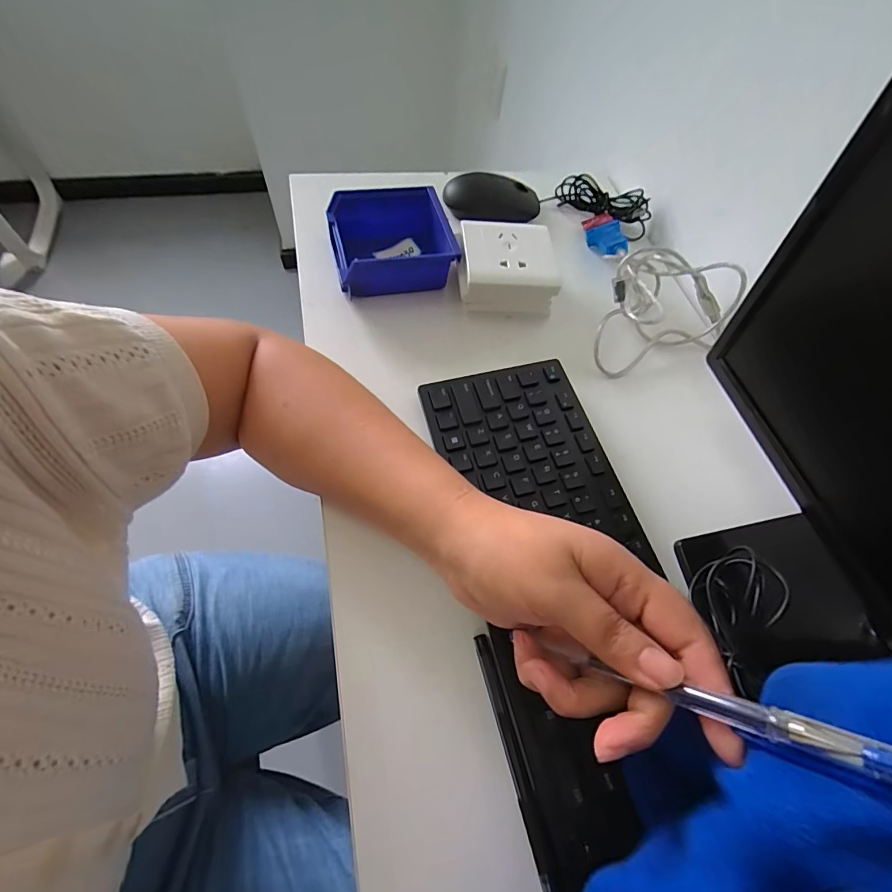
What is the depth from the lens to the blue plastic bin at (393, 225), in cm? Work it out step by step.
Opposite edges: (331, 244), (459, 244)
Physical span across the view ≈ 12.6 cm
Apparent span = 459 - 331 = 128 px
Focal length ≈ 440 px
Depth = focal length * physical span / apparent span = 440 * 12.6 / 128 = 43.3 cm
